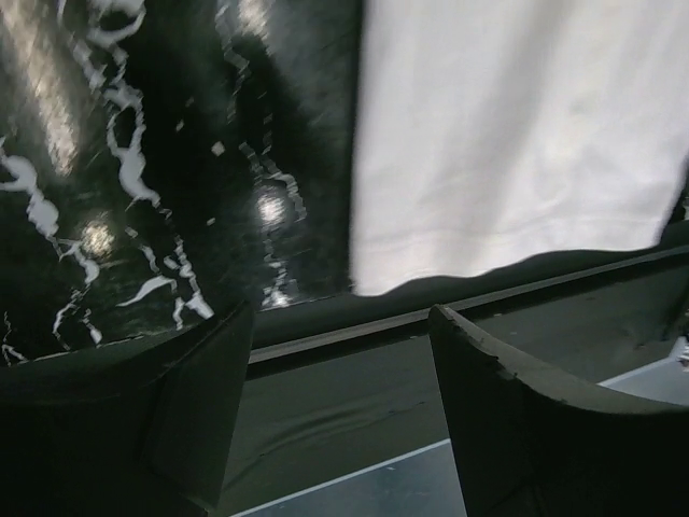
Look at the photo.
Work out which of point (172, 176) and point (229, 431) is closer to the camera. -> point (229, 431)
Work out which of point (171, 195) and point (619, 205) is closer to the camera. -> point (171, 195)
Work out which of point (312, 367) and point (393, 35) is closer to the camera. -> point (393, 35)
How long would a straight line from point (393, 35) to point (172, 176) be (mm)? -> 97 millimeters
